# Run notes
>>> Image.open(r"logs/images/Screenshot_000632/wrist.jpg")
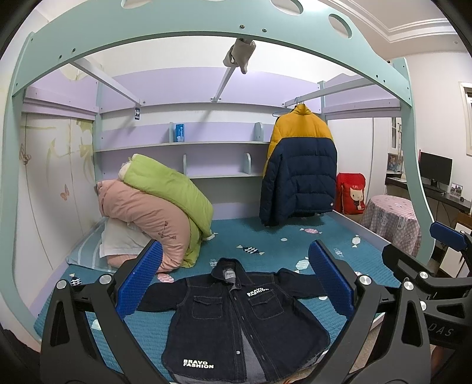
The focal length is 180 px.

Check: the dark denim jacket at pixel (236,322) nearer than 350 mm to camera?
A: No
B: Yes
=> A
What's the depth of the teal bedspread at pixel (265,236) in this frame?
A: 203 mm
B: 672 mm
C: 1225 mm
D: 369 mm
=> C
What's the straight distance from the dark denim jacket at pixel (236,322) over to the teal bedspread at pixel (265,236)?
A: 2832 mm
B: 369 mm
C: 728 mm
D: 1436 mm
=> C
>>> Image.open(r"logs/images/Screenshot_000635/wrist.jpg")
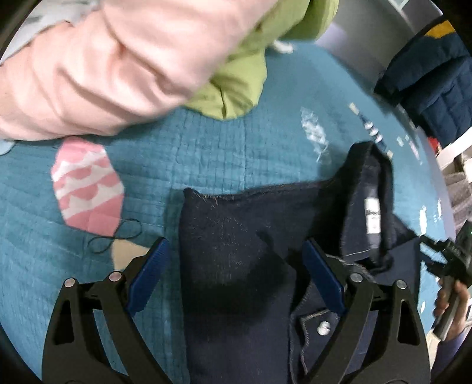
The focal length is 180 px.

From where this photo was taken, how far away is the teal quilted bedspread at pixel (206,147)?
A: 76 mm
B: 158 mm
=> B
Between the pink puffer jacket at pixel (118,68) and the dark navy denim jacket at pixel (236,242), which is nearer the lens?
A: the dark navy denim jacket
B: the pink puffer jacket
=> B
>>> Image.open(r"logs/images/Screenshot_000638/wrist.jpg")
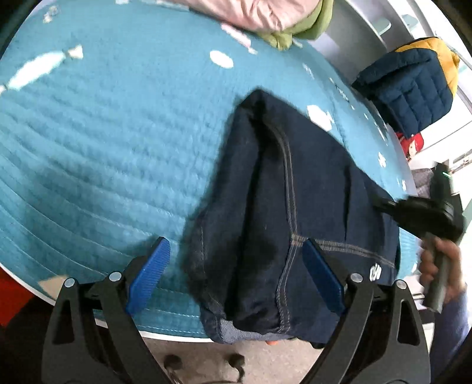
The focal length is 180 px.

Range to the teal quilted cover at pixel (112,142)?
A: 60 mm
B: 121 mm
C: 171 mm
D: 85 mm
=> B
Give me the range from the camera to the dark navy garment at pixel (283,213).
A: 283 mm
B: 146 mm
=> B
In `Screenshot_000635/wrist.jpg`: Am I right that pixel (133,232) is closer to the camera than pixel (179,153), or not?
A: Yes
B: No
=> A
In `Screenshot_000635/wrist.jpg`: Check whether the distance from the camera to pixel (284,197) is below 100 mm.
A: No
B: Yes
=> A
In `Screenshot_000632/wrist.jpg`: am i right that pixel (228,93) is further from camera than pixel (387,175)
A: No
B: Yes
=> A
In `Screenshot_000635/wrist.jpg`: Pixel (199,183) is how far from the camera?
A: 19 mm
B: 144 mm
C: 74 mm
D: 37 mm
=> B
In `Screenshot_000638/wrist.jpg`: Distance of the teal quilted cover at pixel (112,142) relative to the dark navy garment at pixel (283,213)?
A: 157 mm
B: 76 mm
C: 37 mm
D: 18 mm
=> A
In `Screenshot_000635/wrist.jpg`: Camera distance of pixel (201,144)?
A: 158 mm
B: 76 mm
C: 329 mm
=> A
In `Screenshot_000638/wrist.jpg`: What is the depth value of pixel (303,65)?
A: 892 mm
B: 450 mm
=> B
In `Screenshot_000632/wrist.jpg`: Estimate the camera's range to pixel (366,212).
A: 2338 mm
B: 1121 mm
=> B
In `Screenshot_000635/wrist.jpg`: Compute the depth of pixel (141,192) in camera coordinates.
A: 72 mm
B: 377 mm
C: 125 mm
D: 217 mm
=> C
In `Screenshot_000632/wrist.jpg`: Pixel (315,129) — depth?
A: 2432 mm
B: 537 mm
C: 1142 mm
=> C
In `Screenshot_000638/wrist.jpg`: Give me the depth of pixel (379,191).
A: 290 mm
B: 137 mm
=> A
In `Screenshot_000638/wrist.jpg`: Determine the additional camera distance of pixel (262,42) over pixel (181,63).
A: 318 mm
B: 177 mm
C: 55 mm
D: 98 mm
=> B
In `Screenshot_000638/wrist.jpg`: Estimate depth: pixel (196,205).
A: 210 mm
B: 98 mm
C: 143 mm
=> C
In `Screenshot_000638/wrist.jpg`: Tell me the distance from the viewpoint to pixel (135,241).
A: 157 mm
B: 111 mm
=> B
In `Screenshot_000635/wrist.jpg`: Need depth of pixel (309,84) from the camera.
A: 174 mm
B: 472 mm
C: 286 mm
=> C
